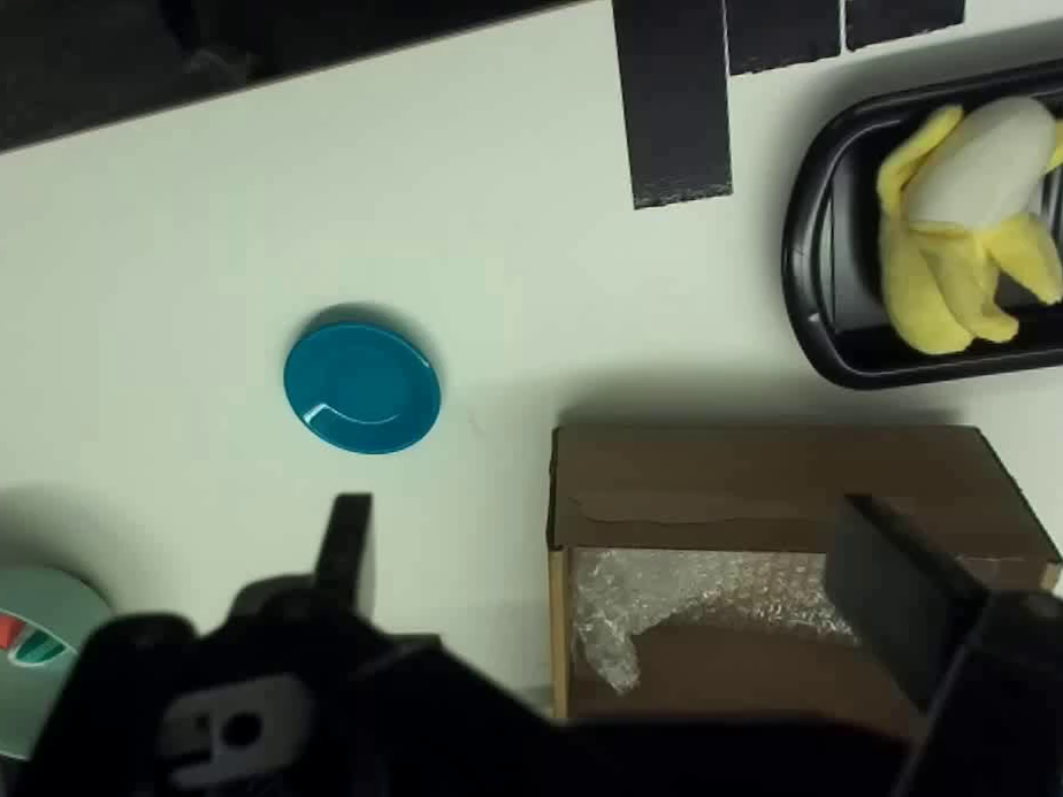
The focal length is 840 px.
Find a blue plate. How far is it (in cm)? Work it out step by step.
Pixel: (361, 381)
Edges: (285, 388), (438, 388)
Span in the image = 438 − 285 = 153 px
True span ≈ 9.8 cm
Depth = focal length × true span ÷ span in the image = 840 × 9.8 ÷ 153 = 53.8 cm
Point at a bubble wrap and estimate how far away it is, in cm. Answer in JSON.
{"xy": [739, 590], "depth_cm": 53.7}
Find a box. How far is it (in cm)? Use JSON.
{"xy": [673, 490], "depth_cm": 45.2}
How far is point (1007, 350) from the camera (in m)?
0.44
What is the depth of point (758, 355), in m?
0.48
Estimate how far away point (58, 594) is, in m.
0.61
